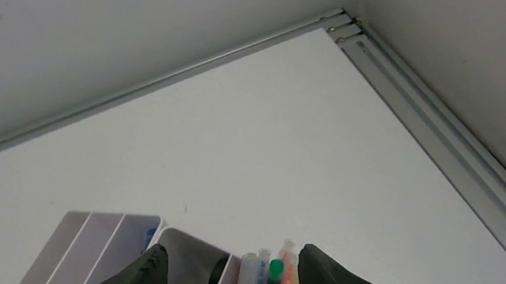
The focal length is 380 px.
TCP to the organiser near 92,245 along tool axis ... 4.1 inches
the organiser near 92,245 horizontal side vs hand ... left
